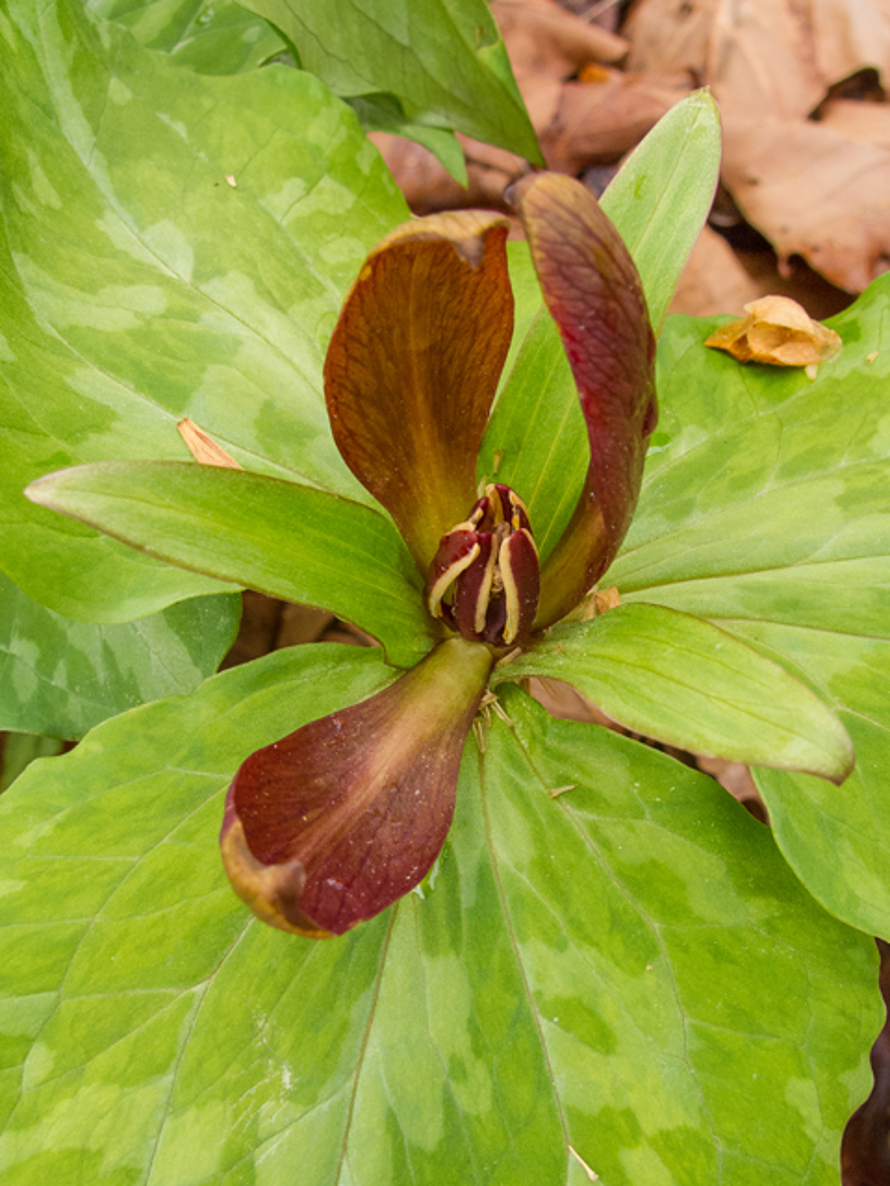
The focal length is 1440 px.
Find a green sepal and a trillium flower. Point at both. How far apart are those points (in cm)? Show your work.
Green sepal: at (258, 540), depth ≈ 14.1 cm
Trillium flower: at (466, 562), depth ≈ 15.0 cm
Offset across the image ≈ 2.1 cm
Depth offset = 15.0 - 14.1 = 0.9 cm
Straight-line distance = √(offset across the image² + depth offset²) = √(2.1² + 0.9²) = 2.3 cm
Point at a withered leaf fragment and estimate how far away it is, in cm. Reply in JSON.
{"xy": [777, 336], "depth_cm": 18.1}
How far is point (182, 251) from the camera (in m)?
0.177
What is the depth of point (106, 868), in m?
0.153
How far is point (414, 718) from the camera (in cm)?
15.1
